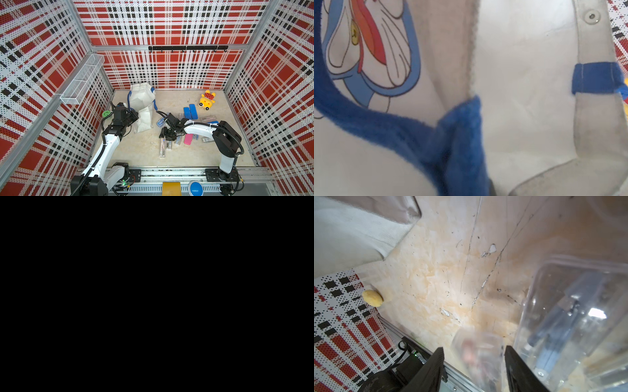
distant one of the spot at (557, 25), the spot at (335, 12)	the spot at (557, 25)
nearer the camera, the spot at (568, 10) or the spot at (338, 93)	the spot at (338, 93)
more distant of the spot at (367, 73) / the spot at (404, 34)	the spot at (367, 73)
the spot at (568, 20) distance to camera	0.26 m
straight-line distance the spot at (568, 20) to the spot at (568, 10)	0.01 m
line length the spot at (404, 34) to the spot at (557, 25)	0.21 m
